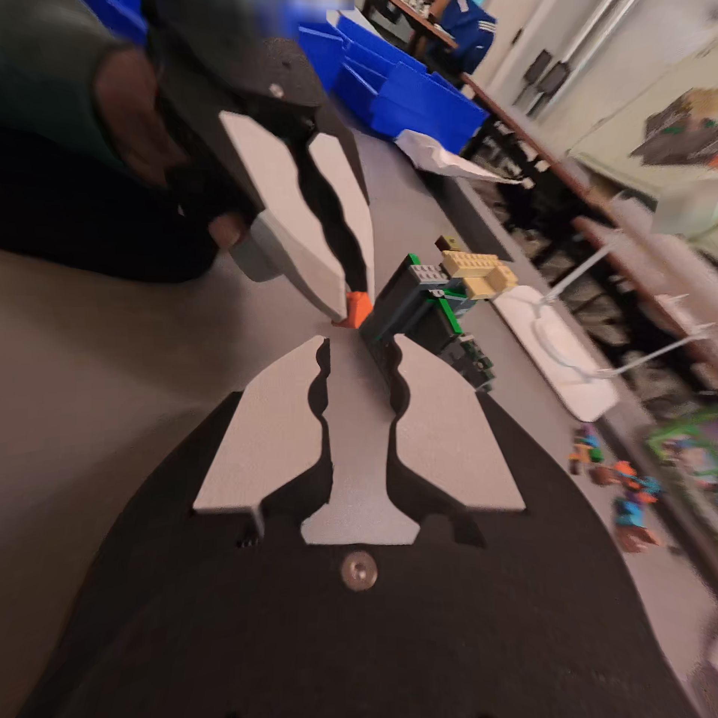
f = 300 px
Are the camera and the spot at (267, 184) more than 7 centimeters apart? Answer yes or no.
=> yes
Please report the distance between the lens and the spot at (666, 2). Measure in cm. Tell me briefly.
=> The depth of the spot at (666, 2) is 318.1 centimeters.
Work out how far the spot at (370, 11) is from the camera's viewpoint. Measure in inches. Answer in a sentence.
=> In camera coordinates, the spot at (370, 11) has a depth of 111.1 inches.
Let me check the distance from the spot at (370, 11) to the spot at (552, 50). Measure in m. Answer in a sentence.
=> The vector from the spot at (370, 11) to the spot at (552, 50) has a length of 2.720 meters.
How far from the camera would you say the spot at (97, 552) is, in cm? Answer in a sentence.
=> The spot at (97, 552) has a depth from the camera of 13.1 centimeters.
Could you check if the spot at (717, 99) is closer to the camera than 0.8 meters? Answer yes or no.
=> yes
